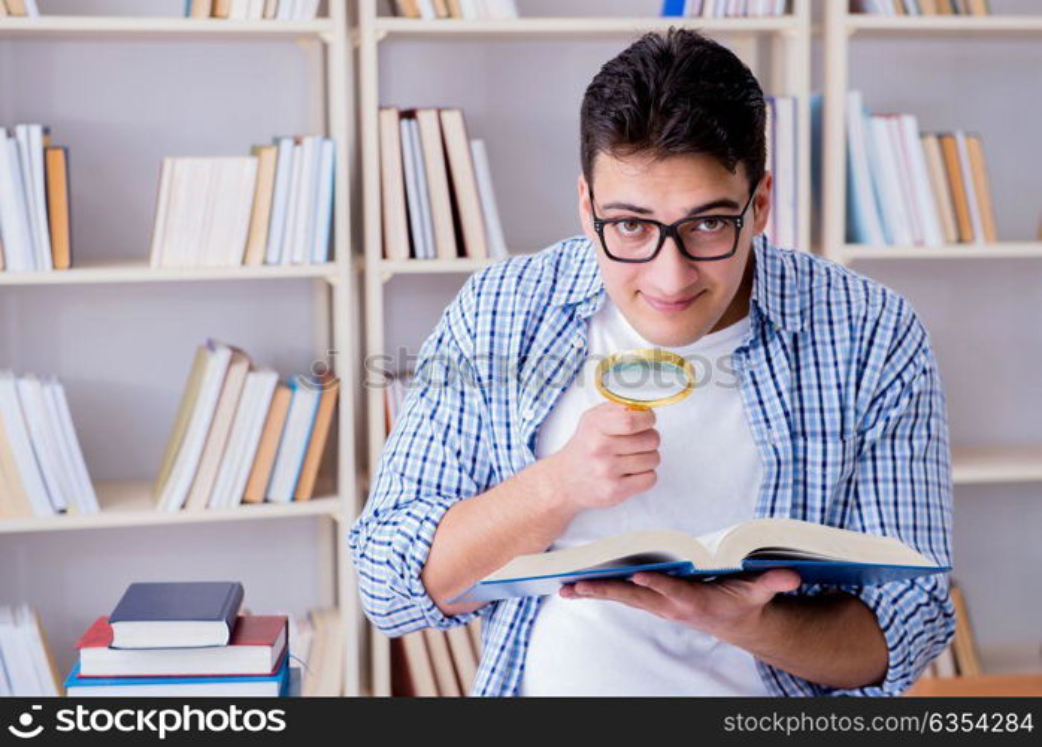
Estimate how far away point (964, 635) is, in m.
2.717
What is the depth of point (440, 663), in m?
2.551
